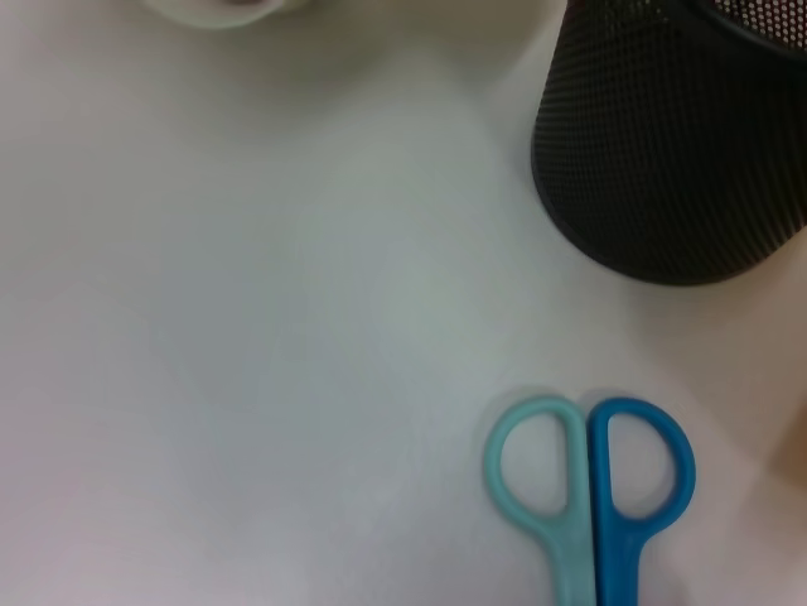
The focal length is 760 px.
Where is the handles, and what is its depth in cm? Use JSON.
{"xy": [597, 474], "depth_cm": 19.3}
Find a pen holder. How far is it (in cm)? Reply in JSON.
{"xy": [675, 140], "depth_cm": 15.0}
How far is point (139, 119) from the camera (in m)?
0.228
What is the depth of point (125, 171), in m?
0.223
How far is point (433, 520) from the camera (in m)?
0.193
